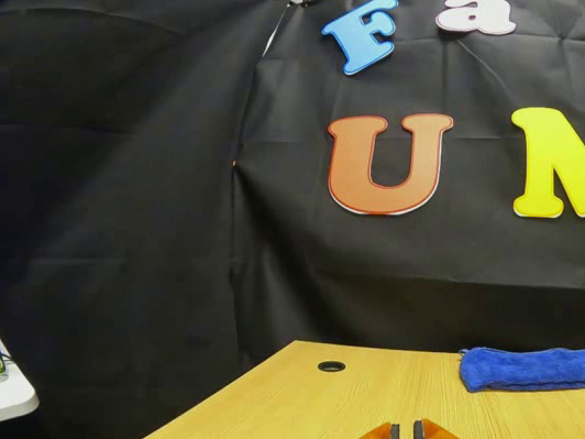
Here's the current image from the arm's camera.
lens-to-spot at (150, 248) distance = 81.2 cm
the spot at (412, 59) z-depth = 88.1 cm
true distance the spot at (194, 218) to the spot at (201, 390) = 50.6 cm
farther from camera (the spot at (201, 390) vs the spot at (214, 64)) = the spot at (214, 64)
distance camera to the spot at (194, 218) = 90.4 cm
the spot at (274, 189) camera depth = 94.8 cm
range to the spot at (326, 229) = 85.7 cm
3D distance between the spot at (214, 64) and the spot at (274, 189) = 49.6 cm
